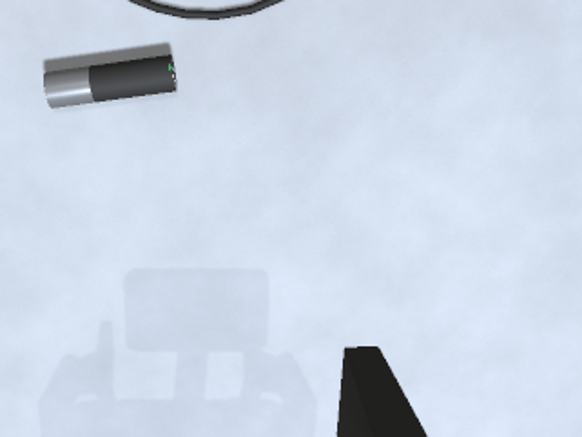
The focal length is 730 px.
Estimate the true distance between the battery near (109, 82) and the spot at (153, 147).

1.8 in

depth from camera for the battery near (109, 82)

13.9 in

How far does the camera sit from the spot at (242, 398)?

17.8 in

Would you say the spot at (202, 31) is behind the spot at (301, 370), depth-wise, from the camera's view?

no

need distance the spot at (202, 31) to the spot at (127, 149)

2.9 in

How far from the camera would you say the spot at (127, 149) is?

15.2 in

